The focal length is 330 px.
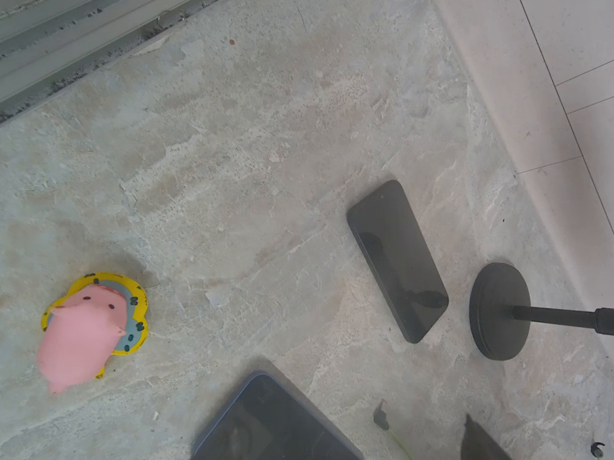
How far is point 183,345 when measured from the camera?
23.3 centimetres

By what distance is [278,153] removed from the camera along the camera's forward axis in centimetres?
27.4

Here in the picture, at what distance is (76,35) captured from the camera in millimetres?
230

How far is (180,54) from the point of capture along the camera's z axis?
251 millimetres

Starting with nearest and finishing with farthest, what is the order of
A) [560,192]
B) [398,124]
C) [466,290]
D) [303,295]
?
[303,295], [398,124], [466,290], [560,192]

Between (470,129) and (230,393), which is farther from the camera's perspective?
(470,129)

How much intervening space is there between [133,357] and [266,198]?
0.129 meters

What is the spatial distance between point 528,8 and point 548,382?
455mm

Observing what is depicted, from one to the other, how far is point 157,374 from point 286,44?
250 mm

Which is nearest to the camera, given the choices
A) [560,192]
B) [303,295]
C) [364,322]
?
[303,295]

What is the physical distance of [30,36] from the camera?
22.1cm

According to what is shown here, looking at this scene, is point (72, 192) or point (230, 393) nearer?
point (72, 192)

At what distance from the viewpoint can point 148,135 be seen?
23.7cm

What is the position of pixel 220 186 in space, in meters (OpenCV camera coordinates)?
(-0.060, -0.028, 0.252)

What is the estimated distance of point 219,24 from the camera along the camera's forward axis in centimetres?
26.5

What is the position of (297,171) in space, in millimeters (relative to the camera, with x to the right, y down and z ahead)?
(-6, -45, 280)

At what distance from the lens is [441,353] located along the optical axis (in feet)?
1.102

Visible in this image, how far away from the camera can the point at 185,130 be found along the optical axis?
9.70 inches

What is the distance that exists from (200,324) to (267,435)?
9.0cm

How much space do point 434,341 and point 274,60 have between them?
29.1 centimetres

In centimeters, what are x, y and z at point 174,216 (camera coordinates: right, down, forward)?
(-8.5, -0.8, 23.8)

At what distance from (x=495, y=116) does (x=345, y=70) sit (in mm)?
237

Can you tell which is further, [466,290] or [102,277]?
[466,290]
